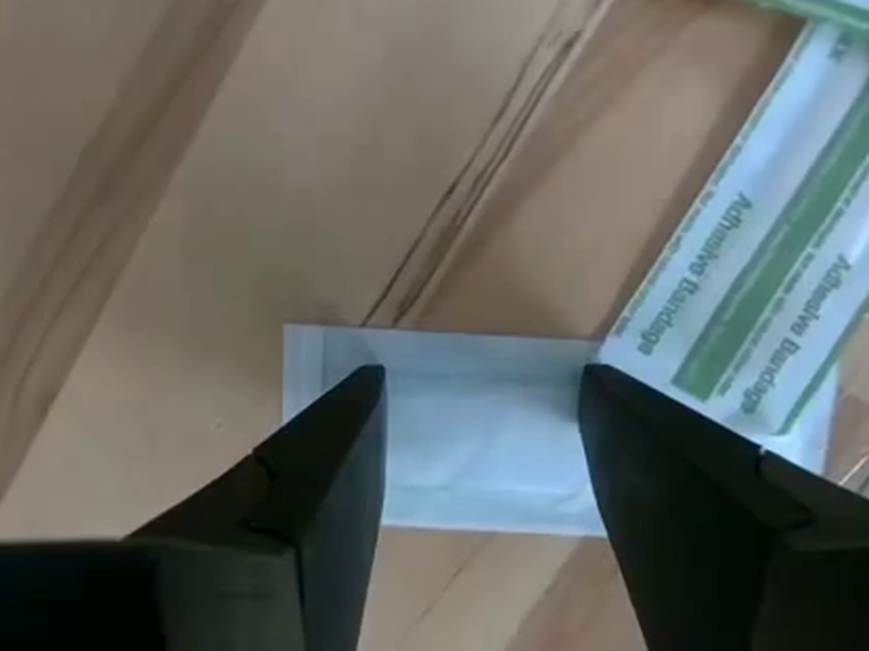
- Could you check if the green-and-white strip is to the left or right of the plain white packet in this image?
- right
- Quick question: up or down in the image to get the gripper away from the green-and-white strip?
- down
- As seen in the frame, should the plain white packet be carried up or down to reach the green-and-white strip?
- up
